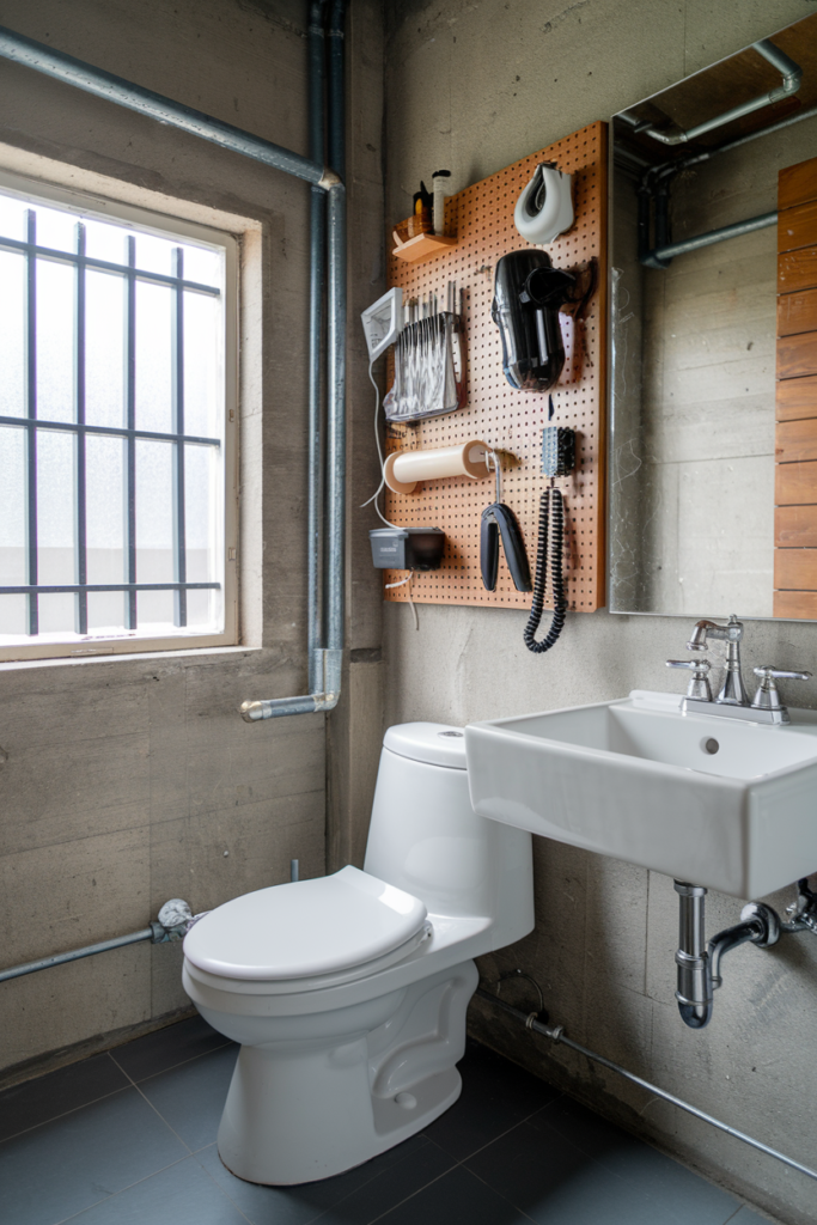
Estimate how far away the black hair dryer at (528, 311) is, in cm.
166.9
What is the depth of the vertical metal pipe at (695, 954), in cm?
125.3
